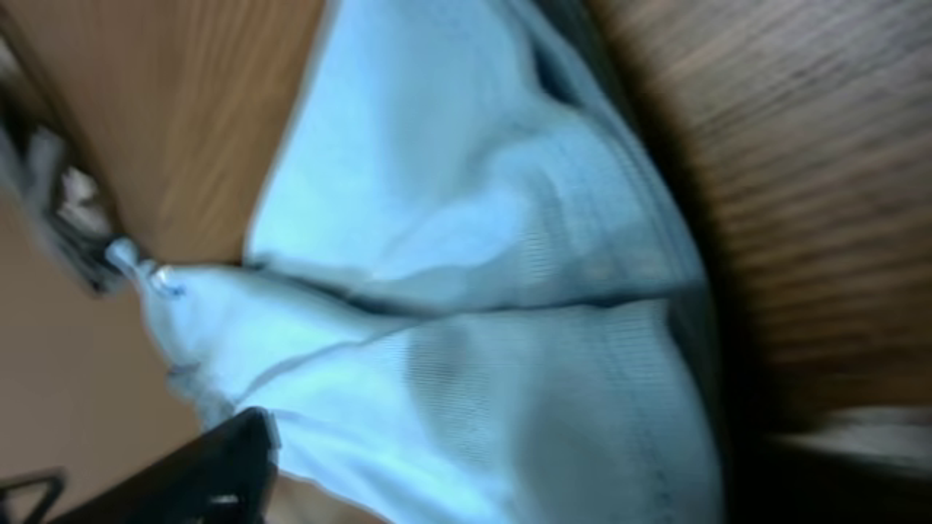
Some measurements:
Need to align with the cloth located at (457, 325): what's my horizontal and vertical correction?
0.001m to the left / 0.010m up
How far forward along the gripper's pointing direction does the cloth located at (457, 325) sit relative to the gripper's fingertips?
0.025m
